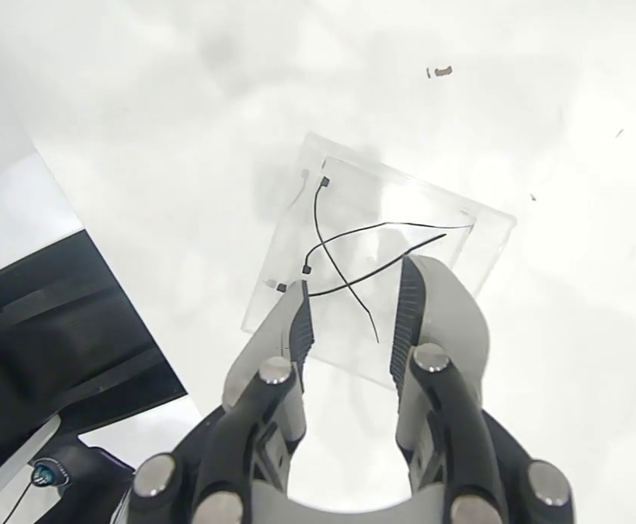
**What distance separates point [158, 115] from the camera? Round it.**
19 cm.

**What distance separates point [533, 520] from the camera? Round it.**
5 cm.

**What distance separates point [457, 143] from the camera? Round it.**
17 cm.

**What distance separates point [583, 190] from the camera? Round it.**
16 cm.

